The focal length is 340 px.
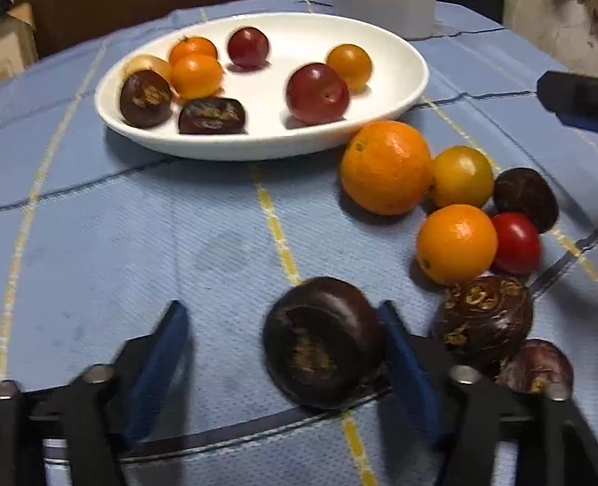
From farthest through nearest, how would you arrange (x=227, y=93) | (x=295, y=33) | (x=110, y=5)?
(x=110, y=5)
(x=295, y=33)
(x=227, y=93)

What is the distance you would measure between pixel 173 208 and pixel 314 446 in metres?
0.138

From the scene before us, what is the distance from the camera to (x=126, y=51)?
354mm

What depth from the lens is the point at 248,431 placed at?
0.111 metres

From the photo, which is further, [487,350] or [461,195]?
[461,195]

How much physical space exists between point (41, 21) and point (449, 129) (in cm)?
116.1

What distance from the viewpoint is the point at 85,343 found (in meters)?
0.129

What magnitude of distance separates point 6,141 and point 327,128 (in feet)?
1.068

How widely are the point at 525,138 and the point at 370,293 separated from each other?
202 millimetres

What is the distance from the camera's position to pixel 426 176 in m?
0.153

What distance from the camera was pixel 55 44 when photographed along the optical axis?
728 mm

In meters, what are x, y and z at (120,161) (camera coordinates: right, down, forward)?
(-0.122, -0.055, 0.206)

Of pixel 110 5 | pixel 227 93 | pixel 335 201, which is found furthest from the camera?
pixel 110 5

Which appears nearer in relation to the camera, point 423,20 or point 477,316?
point 477,316

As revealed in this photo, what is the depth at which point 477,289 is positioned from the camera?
0.119 m

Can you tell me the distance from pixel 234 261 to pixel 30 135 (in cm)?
26.8

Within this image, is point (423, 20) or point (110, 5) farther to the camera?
point (110, 5)

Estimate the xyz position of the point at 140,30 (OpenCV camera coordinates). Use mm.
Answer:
(-241, -326, 410)

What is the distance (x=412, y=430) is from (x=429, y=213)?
0.111m

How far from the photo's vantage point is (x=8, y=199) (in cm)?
18.7

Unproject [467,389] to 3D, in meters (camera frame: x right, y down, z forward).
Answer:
(0.041, 0.036, 0.070)

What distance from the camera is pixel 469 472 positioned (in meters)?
0.048

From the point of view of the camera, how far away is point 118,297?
0.144m
